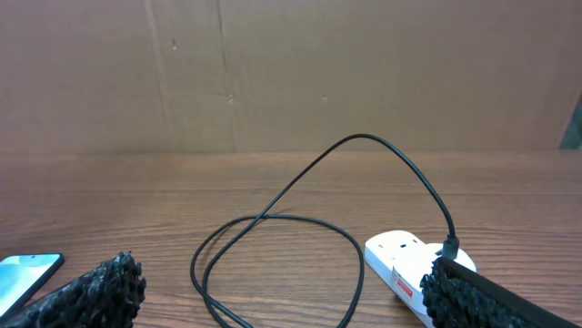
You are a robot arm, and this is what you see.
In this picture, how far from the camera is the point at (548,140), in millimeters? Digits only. 583
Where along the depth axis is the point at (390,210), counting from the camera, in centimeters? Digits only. 43
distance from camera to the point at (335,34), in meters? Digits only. 0.54
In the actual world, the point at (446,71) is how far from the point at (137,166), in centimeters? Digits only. 63
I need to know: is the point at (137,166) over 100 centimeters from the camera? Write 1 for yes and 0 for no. 0
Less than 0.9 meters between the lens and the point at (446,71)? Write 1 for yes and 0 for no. 1
